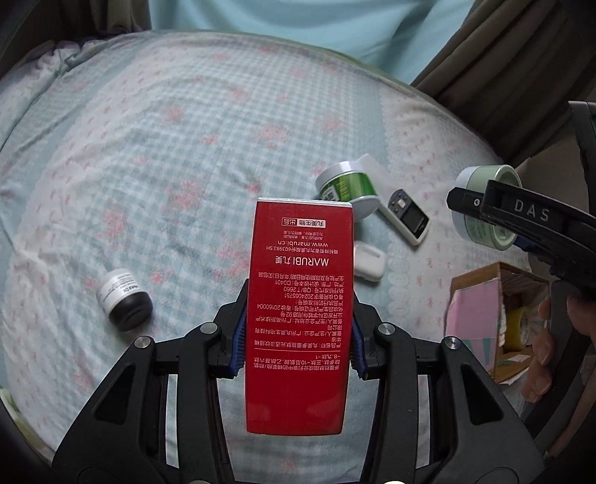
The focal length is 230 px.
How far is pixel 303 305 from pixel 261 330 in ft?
0.061

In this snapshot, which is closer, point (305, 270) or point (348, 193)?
point (305, 270)

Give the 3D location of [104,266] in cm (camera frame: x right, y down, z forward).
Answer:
(-23.3, 3.9, 20.4)

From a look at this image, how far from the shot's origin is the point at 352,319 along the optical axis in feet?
0.282

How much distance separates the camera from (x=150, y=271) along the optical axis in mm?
225

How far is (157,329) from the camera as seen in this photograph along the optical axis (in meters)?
0.204

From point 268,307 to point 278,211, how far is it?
0.127ft

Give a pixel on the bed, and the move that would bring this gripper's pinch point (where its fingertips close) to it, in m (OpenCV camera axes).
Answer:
[168,149], offset (-0.192, -0.162, 0.157)

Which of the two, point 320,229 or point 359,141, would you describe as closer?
point 320,229

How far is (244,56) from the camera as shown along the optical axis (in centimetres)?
43.2

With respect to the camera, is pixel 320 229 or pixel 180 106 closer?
pixel 320 229

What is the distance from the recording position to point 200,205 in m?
0.275

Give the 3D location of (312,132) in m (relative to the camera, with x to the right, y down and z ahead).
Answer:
(0.029, -0.185, 0.387)

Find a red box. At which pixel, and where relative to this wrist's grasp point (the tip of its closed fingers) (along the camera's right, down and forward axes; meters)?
[300, 317], offset (0.002, -0.003, -0.047)

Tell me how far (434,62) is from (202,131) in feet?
2.424

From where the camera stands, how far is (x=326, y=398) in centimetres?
7.4

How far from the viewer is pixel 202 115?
0.329 meters

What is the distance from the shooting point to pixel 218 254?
0.260 metres

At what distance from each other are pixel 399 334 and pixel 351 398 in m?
0.238
